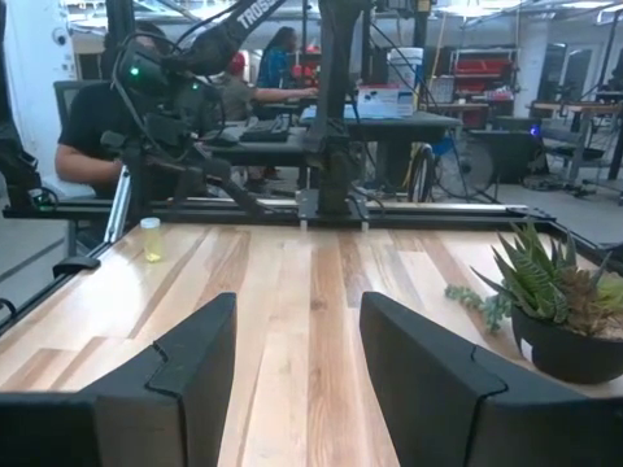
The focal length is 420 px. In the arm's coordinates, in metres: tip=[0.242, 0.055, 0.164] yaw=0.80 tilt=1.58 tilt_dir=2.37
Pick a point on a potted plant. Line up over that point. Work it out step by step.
Potted plant: pixel (583, 326)
Spot straight below the gripper: below the picture
Error right in the picture: about 0.259 m
Error up in the picture: about 0.203 m
Picture right, in the arm's axes = (cos(yaw), sin(yaw)) = (cos(0.80), sin(0.80)) = (0.697, 0.717)
Picture up, in the arm's axes = (-sin(yaw), cos(yaw)) = (-0.717, 0.697)
Move = error right * picture right + error up * picture up = 0.259 * (0.697, 0.717) + 0.203 * (-0.717, 0.697) = (0.035, 0.327) m
New position = tip + move = (0.242, 0.055) + (0.035, 0.327) = (0.277, 0.382) m
Distance to move = sqrt(0.035^2 + 0.327^2) = 0.329 m
Lined up before moving (within 0.02 m)? 0.329 >= 0.02, so no
